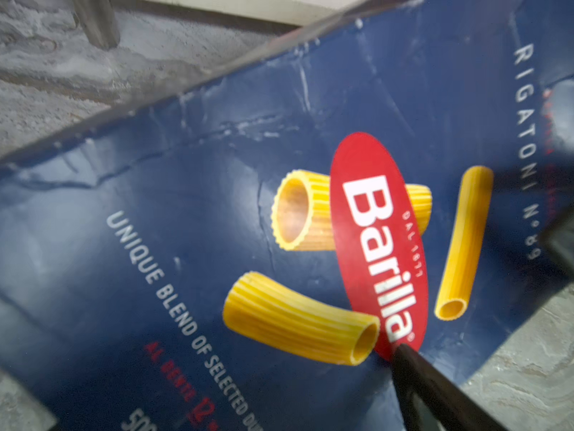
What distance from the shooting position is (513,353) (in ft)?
0.952

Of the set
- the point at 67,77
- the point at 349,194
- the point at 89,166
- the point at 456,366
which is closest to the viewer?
the point at 89,166

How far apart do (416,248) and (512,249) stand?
0.058 meters

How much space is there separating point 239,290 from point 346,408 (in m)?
0.064

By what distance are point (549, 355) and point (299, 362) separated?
0.419m

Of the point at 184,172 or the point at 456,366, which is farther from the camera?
the point at 456,366

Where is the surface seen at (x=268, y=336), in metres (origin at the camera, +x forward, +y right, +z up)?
(0.072, -0.006, -0.034)

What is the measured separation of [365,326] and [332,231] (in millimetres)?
36

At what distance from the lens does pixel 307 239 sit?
7.2 cm

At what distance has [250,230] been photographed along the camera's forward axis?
6.5cm

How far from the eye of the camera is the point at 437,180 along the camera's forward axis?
3.54 inches

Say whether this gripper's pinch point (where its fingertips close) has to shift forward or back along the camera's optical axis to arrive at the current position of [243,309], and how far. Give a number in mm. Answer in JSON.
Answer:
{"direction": "back", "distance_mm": 25}

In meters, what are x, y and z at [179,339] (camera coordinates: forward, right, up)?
(0.061, -0.028, -0.031)

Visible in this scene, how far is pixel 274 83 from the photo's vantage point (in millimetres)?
61

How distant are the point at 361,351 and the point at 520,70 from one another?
110 mm

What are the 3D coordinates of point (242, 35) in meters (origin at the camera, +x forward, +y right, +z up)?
(0.229, -0.043, 0.158)

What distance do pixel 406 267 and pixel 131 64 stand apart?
23.0cm

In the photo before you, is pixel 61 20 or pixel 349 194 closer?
pixel 349 194

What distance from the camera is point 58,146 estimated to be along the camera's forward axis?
0.047m

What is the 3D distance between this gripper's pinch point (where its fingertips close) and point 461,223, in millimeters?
90

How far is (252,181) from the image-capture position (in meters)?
0.063

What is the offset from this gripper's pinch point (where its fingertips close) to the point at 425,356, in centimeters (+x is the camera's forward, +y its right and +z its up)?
(1.2, 6.5, -0.3)

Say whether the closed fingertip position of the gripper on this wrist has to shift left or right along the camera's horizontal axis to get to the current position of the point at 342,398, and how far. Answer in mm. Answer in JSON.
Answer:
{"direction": "right", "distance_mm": 26}

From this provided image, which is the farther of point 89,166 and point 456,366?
point 456,366

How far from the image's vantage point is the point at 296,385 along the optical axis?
0.258 feet

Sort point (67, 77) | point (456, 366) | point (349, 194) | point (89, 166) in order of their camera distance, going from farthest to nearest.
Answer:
point (67, 77) → point (456, 366) → point (349, 194) → point (89, 166)

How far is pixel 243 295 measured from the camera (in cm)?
6.6
